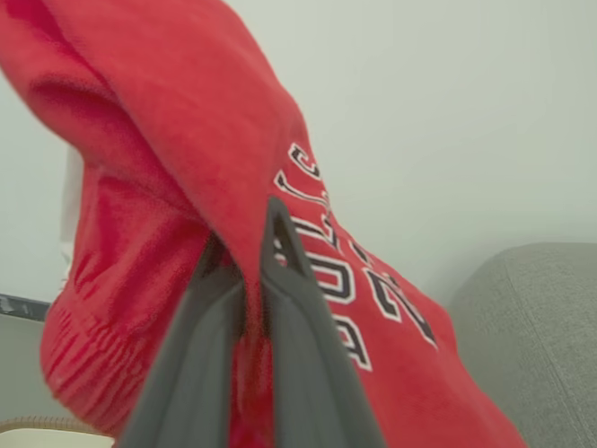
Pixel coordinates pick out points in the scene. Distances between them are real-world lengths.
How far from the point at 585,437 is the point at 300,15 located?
1.411 feet

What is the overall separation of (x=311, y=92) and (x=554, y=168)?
0.277 m

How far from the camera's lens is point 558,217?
22.02 inches

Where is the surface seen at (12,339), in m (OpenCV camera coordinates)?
(-0.502, 0.207, 0.738)

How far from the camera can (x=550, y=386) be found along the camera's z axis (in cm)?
36.6

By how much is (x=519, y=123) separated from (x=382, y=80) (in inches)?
5.90

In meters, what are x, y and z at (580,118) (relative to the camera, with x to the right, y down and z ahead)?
(0.288, -0.110, 0.498)

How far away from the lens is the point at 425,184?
560 millimetres

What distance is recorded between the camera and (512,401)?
1.288 feet

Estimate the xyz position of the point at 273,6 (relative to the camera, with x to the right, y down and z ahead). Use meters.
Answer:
(-0.026, -0.234, 0.470)

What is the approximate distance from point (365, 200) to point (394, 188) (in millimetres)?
38

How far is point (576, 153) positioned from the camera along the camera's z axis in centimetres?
51.8

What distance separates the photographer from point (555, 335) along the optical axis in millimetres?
395

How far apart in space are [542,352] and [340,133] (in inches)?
11.49

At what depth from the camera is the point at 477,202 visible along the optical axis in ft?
1.847

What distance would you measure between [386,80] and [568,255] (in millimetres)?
253

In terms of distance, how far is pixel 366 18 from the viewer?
0.468 m

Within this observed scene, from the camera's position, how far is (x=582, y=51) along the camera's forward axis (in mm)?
464
